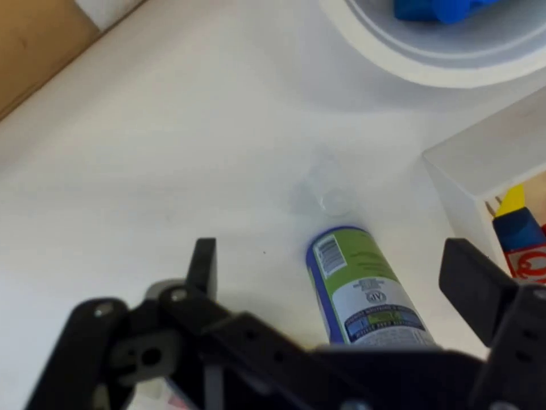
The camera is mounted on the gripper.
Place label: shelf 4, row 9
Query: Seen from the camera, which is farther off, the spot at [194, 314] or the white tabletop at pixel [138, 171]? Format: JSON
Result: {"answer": "white tabletop at pixel [138, 171]"}
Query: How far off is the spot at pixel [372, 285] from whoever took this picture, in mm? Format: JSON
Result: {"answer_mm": 235}
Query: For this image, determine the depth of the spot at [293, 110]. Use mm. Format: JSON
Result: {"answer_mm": 247}
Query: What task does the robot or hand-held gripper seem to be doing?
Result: Picking up or sorting objects
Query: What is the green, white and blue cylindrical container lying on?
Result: It is lying on the white surface.
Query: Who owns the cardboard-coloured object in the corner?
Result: The photo can't tell us who owns it.
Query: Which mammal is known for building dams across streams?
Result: The beaver is known for building dams.
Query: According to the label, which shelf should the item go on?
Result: Shelf 4
